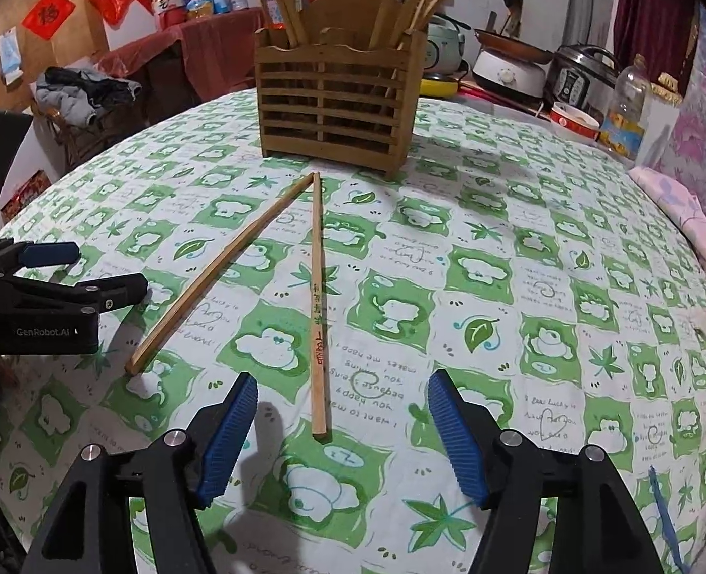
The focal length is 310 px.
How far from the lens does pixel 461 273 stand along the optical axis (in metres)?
0.18

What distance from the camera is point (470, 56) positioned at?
77.7 cm

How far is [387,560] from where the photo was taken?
79 mm

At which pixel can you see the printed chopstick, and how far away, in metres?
(317, 302), 0.159 metres

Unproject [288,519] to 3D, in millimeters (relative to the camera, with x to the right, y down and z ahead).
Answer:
(-23, 86, 89)

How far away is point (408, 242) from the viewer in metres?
0.20

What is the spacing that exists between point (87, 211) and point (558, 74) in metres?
1.09

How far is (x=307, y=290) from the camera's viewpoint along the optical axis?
0.17 metres

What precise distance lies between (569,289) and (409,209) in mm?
134

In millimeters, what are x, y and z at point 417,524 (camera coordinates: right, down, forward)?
(25, 89, 89)

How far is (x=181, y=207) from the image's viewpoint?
0.732 ft

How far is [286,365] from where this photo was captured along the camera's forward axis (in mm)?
137

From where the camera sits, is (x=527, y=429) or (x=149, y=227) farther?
(x=149, y=227)

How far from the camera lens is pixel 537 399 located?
0.13m

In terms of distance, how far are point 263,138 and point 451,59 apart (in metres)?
0.80

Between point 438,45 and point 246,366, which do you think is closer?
point 246,366

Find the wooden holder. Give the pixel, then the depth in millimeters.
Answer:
[337, 111], 238 millimeters

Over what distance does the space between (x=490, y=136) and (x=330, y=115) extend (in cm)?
28.4

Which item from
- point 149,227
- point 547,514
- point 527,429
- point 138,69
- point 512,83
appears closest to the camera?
point 547,514
